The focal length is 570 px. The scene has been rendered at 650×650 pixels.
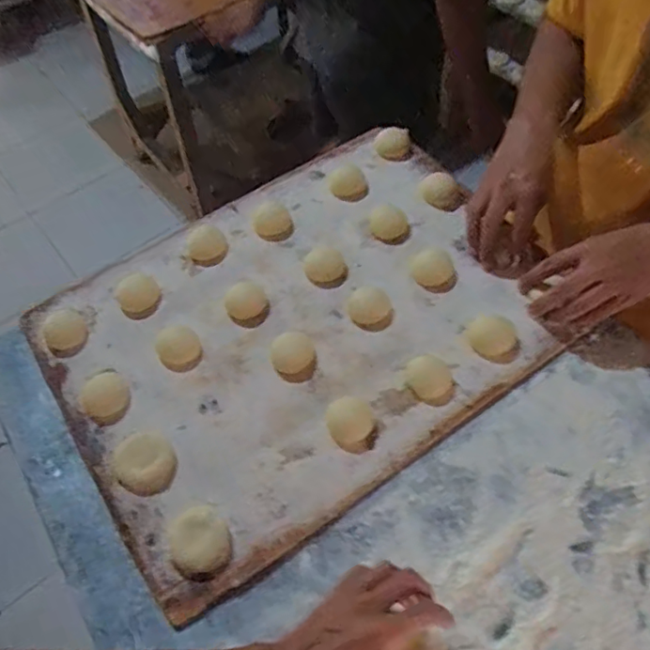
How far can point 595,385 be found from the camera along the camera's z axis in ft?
1.979

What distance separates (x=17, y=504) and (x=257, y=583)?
1.369 metres

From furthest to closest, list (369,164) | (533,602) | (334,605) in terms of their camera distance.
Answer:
(369,164)
(533,602)
(334,605)

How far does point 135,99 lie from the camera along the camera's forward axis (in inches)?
79.72

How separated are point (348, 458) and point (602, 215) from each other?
0.435 metres

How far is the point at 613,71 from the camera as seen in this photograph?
2.161 ft

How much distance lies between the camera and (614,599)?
49.6cm

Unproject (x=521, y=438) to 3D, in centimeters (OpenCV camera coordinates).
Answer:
(19.8, 11.4, 57.7)

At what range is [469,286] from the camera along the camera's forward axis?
673 millimetres

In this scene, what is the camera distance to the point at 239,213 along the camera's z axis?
0.735 metres

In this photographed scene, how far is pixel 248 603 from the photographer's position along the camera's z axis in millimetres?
507

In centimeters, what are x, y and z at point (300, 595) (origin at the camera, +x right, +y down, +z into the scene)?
(-2.2, 24.1, 51.2)

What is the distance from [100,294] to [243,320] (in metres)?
0.196

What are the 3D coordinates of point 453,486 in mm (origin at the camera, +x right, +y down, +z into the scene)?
(124, 156, 554)

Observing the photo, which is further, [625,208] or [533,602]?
[625,208]

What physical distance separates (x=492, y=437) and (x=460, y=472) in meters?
0.051

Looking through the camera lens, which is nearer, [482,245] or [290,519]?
[290,519]

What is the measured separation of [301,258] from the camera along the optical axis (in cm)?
69.9

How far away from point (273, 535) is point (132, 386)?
224mm

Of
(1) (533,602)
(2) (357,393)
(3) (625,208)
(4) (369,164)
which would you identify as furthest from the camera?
(4) (369,164)

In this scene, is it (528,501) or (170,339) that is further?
(170,339)

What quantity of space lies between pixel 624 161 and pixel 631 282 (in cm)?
17.9

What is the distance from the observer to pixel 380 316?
0.650 metres
